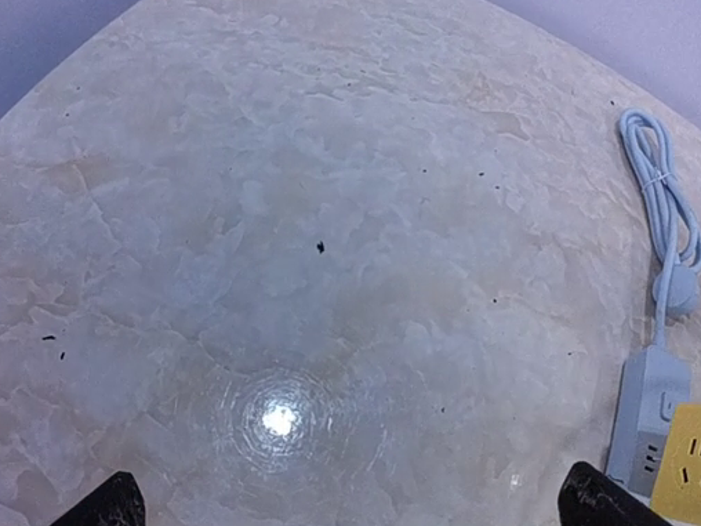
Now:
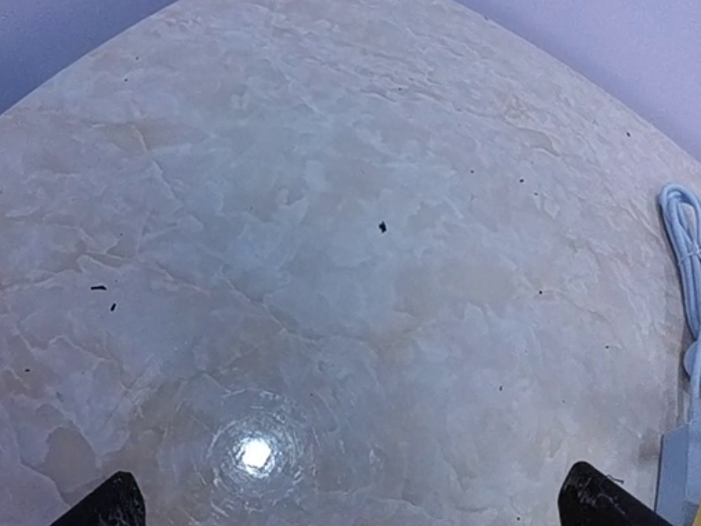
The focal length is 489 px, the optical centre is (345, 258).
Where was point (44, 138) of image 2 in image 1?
out of view
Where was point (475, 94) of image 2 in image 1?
[434, 79]
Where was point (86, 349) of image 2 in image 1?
[42, 398]
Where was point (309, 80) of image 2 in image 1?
[251, 88]
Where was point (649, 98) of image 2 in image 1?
[637, 60]
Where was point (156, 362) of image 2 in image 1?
[103, 406]
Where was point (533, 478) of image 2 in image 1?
[475, 500]
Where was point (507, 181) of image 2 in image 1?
[464, 177]
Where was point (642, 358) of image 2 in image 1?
[611, 361]
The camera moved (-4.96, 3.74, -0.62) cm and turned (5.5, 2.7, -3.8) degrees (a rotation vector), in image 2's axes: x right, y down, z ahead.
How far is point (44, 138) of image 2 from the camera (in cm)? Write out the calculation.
Same point in image 1: out of view, so can't triangulate
Depth ≈ 25.3 cm
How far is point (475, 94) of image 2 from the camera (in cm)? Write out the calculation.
Same point in image 1: (434, 79)
Lens distortion: too large to triangulate
Depth ≈ 39.8 cm
